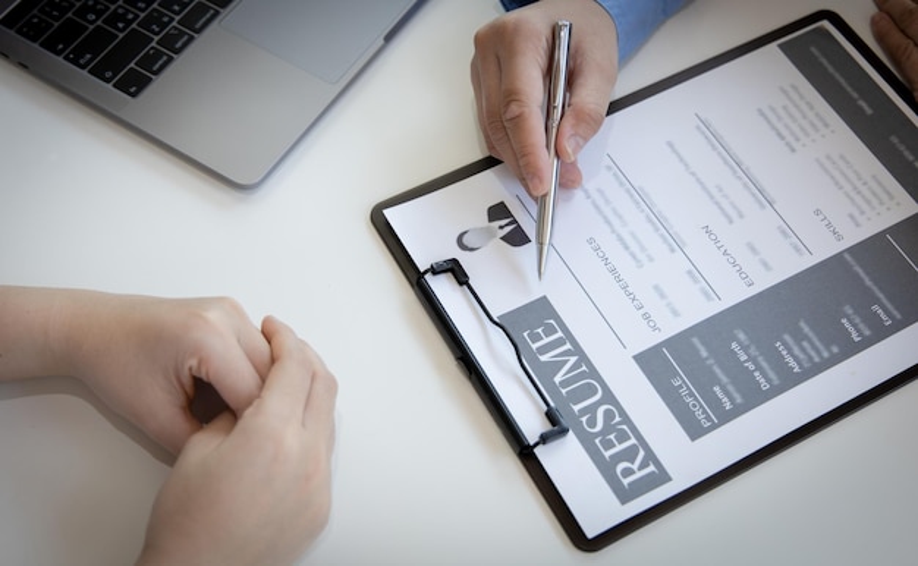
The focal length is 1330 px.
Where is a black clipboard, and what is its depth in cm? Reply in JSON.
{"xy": [494, 398], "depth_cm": 73.6}
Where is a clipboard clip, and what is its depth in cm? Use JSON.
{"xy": [550, 406], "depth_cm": 73.1}
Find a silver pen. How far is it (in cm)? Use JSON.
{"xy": [550, 141], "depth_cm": 78.4}
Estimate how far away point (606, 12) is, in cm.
83.7
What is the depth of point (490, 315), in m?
0.76
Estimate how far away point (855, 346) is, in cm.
75.6
